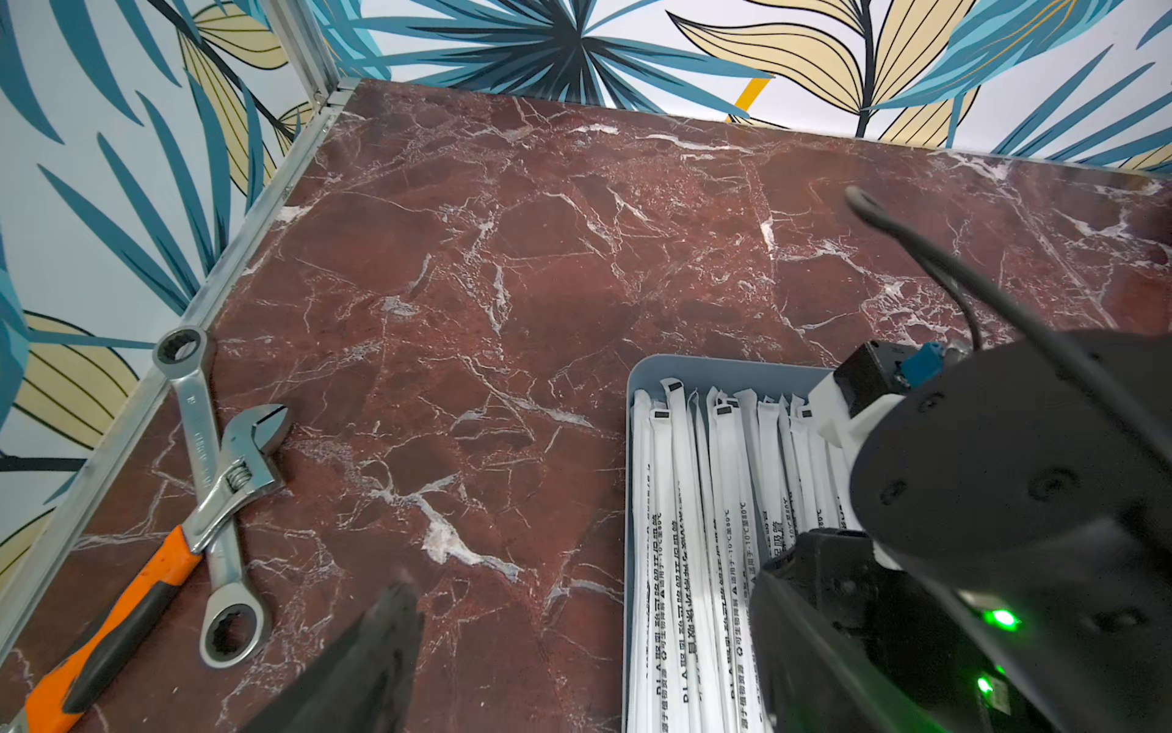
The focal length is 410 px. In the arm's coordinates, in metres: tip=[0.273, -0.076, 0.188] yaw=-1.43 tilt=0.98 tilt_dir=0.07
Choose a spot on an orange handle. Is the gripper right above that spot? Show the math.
Orange handle: at (136, 606)
Spot straight below the gripper: (555, 606)
Error right in the picture ≈ -0.233 m
Error up in the picture ≈ 0.002 m
Picture right, in the arm's axes = (cos(yaw), sin(yaw)) = (cos(-1.43), sin(-1.43)) = (0.140, -0.990)
Picture up, in the arm's axes = (-sin(yaw), cos(yaw)) = (0.990, 0.140)
Move = error right × picture right + error up × picture up = -0.233 × (0.140, -0.990) + 0.002 × (0.990, 0.140) = (-0.031, 0.231) m
Target = tip + move = (0.273, -0.076) + (-0.031, 0.231) = (0.242, 0.155) m
Distance to move = √((-0.031)² + 0.231²) = 0.233 m
Lined up (within 0.02 m)? 0.233 ≥ 0.02, so no
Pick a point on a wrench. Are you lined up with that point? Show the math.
Wrench: at (185, 349)
Spot straight below the gripper: (555, 606)
Error right in the picture ≈ -0.282 m
Error up in the picture ≈ 0.160 m
Picture right, in the arm's axes = (cos(yaw), sin(yaw)) = (cos(-1.43), sin(-1.43)) = (0.140, -0.990)
Picture up, in the arm's axes = (-sin(yaw), cos(yaw)) = (0.990, 0.140)
Move = error right × picture right + error up × picture up = -0.282 × (0.140, -0.990) + 0.160 × (0.990, 0.140) = (0.119, 0.302) m
Target = tip + move = (0.273, -0.076) + (0.119, 0.302) = (0.392, 0.226) m
Distance to move = √(0.119² + 0.302²) = 0.325 m
Lined up (within 0.02 m)? 0.325 ≥ 0.02, so no
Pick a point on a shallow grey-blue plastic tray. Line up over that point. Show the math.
Shallow grey-blue plastic tray: at (702, 372)
Spot straight below the gripper: (555, 606)
Error right in the picture ≈ 0.100 m
Error up in the picture ≈ 0.135 m
Picture right, in the arm's axes = (cos(yaw), sin(yaw)) = (cos(-1.43), sin(-1.43)) = (0.140, -0.990)
Picture up, in the arm's axes = (-sin(yaw), cos(yaw)) = (0.990, 0.140)
Move = error right × picture right + error up × picture up = 0.100 × (0.140, -0.990) + 0.135 × (0.990, 0.140) = (0.148, -0.080) m
Target = tip + move = (0.273, -0.076) + (0.148, -0.080) = (0.421, -0.156) m
Distance to move = √(0.148² + (-0.080)²) = 0.168 m
Lined up already (within 0.02 m)? 0.168 ≥ 0.02, so no
